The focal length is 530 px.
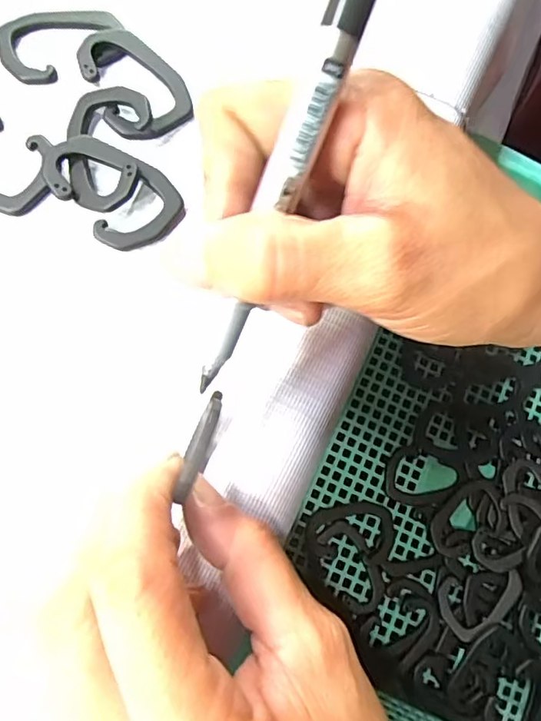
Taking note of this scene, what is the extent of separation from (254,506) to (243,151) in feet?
0.35

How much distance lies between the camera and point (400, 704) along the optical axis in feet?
0.97

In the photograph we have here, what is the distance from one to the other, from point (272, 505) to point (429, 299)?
0.09 meters

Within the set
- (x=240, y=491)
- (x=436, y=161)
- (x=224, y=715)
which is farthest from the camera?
(x=240, y=491)

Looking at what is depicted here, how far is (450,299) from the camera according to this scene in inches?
4.97

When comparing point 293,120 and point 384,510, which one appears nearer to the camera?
point 293,120

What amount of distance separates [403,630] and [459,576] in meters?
0.05

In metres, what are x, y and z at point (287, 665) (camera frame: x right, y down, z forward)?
(0.004, 0.071, 0.125)

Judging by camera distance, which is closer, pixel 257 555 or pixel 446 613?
pixel 257 555

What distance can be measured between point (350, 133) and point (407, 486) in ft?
0.84

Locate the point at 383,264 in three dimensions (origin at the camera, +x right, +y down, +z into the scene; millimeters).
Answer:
(25, -21, 119)

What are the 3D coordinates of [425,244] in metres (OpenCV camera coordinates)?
(0.035, -0.026, 0.121)

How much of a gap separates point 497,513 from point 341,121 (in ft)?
0.92

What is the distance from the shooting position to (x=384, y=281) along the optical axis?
0.12 meters

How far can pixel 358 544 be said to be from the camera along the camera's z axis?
31.7 centimetres

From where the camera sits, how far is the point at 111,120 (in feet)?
0.70

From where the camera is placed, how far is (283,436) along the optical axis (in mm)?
181

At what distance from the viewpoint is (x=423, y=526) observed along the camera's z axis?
328 millimetres

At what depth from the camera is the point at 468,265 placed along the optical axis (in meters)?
0.12

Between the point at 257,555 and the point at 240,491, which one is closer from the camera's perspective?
the point at 257,555

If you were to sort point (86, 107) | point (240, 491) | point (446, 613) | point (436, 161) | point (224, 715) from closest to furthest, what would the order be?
point (224, 715), point (436, 161), point (240, 491), point (86, 107), point (446, 613)

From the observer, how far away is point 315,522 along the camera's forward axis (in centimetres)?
31.6

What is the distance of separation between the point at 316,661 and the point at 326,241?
0.321 ft
